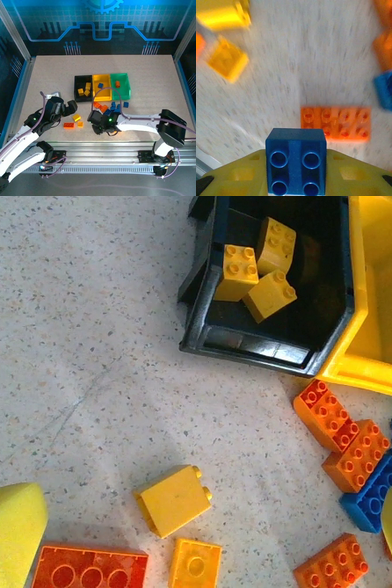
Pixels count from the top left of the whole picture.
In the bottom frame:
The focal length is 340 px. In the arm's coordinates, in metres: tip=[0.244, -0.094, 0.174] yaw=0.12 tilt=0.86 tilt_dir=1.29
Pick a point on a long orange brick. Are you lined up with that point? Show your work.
Long orange brick: pixel (90, 569)
Spot straight below the gripper: (117, 489)
Gap right in the picture ≈ -0.016 m
Gap up in the picture ≈ -0.045 m
Picture right, in the arm's axes = (cos(yaw), sin(yaw)) = (cos(0.12), sin(0.12)) = (0.993, 0.120)
Picture up, in the arm's axes = (-sin(yaw), cos(yaw)) = (-0.120, 0.993)
Move = gap right · picture right + gap up · picture up = -0.016 · (0.993, 0.120) + (-0.045) · (-0.120, 0.993) = (-0.010, -0.047) m
Goal = tip + move = (0.244, -0.094) + (-0.010, -0.047) = (0.234, -0.141) m
Distance to move = √((-0.010)² + (-0.047)²) = 0.048 m
Lined up (within 0.02 m)? 0.048 ≥ 0.02, so no
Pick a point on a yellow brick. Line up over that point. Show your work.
Yellow brick: pixel (176, 499)
Spot straight below the gripper: (117, 489)
Gap right in the picture ≈ 0.033 m
Gap up in the picture ≈ -0.007 m
Picture right, in the arm's axes = (cos(yaw), sin(yaw)) = (cos(0.12), sin(0.12)) = (0.993, 0.120)
Picture up, in the arm's axes = (-sin(yaw), cos(yaw)) = (-0.120, 0.993)
Move = gap right · picture right + gap up · picture up = 0.033 · (0.993, 0.120) + (-0.007) · (-0.120, 0.993) = (0.034, -0.003) m
Goal = tip + move = (0.244, -0.094) + (0.034, -0.003) = (0.278, -0.097) m
Distance to move = √(0.034² + (-0.003)²) = 0.034 m
Lined up to begin with (within 0.02 m)? 0.034 ≥ 0.02, so no
